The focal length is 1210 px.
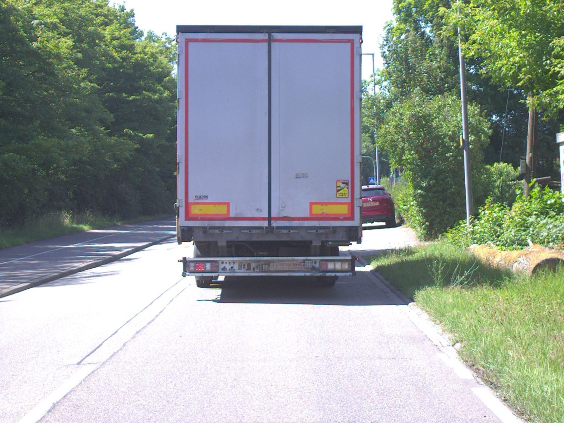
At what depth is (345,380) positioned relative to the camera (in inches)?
375

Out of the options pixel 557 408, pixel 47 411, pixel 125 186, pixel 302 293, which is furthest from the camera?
pixel 125 186

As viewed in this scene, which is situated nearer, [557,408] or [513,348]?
[557,408]

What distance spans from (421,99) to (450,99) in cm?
120

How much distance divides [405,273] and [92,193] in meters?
49.7

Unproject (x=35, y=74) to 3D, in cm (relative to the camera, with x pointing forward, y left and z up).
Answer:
(4506, 921, 507)

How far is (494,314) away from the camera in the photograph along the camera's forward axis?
1226 centimetres

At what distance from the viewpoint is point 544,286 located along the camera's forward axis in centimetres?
1526

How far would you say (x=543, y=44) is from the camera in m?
18.2

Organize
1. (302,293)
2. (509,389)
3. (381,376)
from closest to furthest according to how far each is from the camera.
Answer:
(509,389)
(381,376)
(302,293)

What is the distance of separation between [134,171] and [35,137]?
30.4 meters

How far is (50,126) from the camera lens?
49190 mm

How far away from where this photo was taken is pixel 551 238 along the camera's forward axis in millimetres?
19620

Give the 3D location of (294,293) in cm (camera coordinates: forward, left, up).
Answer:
(1802, -18, -122)

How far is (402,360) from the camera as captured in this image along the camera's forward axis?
1078cm

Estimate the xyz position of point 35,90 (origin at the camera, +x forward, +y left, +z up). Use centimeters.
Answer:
(4528, 924, 451)

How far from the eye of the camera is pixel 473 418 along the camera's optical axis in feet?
26.3

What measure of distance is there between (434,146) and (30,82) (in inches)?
722

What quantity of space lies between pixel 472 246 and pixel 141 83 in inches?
2018

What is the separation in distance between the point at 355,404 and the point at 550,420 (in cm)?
157

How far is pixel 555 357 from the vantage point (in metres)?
8.96

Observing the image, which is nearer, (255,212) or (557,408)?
(557,408)

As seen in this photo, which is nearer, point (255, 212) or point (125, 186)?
point (255, 212)
